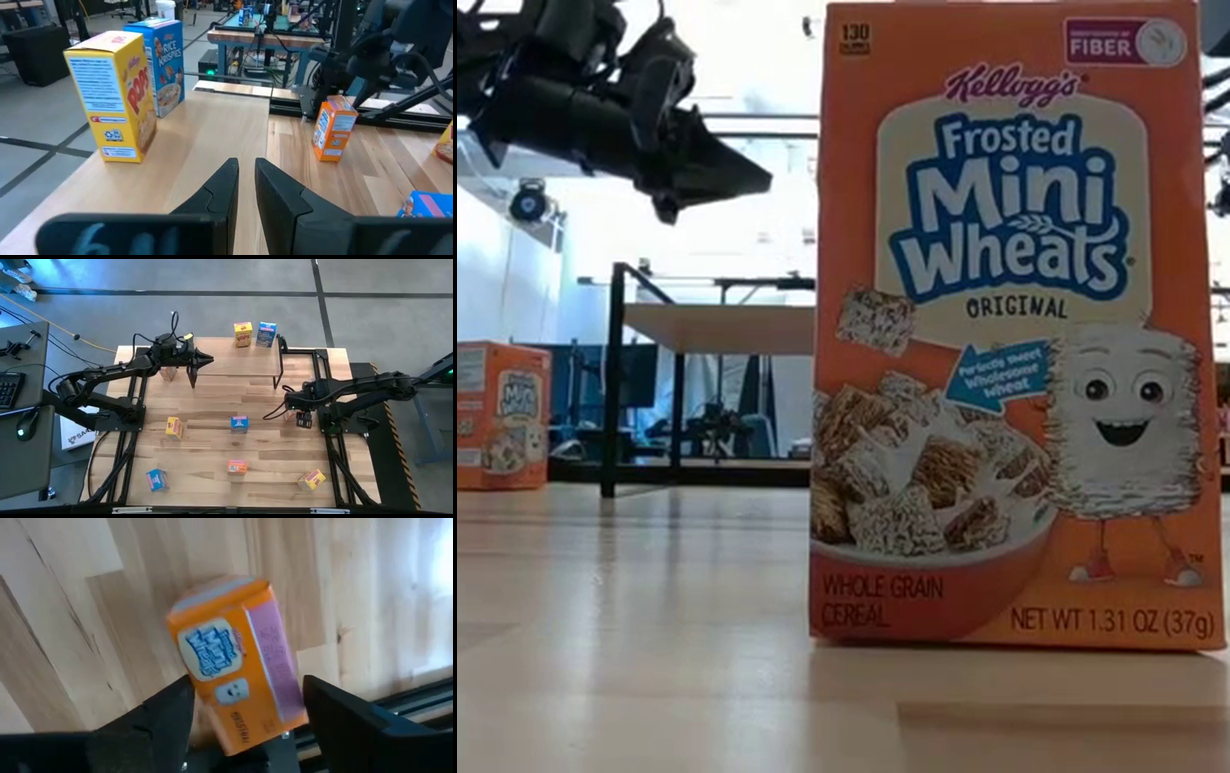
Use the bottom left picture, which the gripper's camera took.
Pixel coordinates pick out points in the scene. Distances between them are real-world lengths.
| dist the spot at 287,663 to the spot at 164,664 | 14.5 cm |
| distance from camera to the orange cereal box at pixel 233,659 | 8.8 cm |
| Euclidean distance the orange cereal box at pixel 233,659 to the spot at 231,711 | 2.5 cm |
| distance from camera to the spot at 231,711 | 9.8 cm |
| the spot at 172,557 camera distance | 18.6 cm |
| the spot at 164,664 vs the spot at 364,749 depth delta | 14.8 cm |
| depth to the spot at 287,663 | 9.4 cm |
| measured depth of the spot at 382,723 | 6.2 cm |
